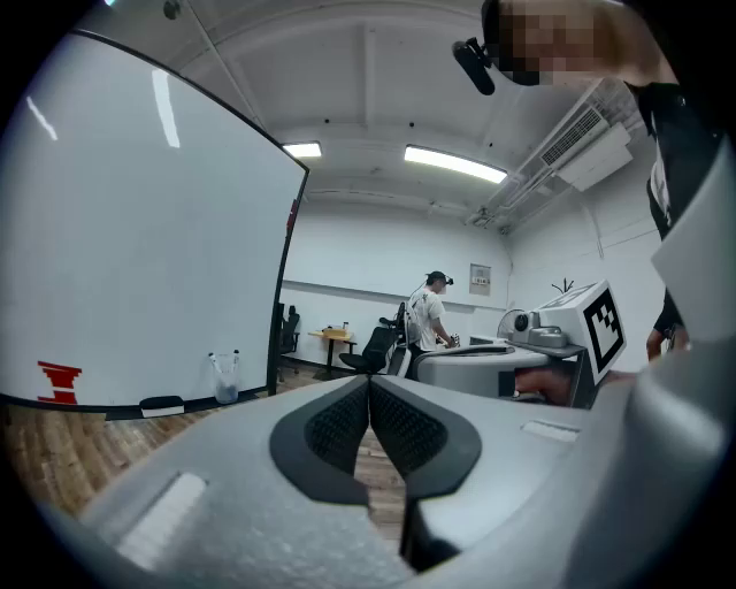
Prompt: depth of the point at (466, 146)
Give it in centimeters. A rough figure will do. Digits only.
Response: 176

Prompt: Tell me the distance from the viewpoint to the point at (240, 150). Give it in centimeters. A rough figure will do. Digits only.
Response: 39

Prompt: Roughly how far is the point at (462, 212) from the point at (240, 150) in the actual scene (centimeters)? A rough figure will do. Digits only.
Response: 339

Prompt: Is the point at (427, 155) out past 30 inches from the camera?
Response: yes

